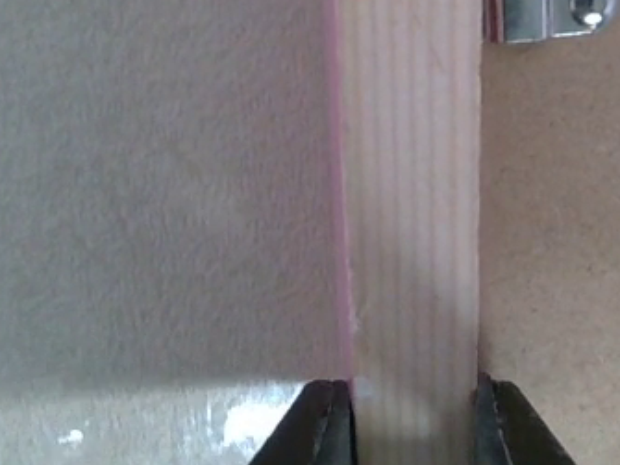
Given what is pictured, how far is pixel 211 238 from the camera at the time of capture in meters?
0.10

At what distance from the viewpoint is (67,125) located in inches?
3.66

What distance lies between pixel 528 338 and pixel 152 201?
57 millimetres

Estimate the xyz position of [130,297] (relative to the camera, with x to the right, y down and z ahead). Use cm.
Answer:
(-2.4, 0.8, 10.2)

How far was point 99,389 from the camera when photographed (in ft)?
0.35

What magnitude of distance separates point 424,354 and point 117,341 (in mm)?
44

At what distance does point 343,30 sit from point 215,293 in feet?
0.15

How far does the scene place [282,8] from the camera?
0.09 meters

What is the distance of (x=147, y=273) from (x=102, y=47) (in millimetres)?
30

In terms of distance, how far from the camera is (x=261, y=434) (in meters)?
0.11

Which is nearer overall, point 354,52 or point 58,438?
point 354,52

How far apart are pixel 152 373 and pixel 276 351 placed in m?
0.02

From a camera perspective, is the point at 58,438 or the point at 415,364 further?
the point at 58,438

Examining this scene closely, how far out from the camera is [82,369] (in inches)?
4.13

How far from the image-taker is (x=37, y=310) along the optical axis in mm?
102

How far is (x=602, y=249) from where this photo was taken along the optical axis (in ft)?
0.33

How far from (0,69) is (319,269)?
0.05 meters

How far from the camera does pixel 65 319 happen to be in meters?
0.10

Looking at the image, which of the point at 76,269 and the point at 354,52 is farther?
the point at 76,269

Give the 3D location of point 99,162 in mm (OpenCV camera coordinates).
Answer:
(-26, -9, 95)

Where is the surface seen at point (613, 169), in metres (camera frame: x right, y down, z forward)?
(0.042, -0.009, 0.096)
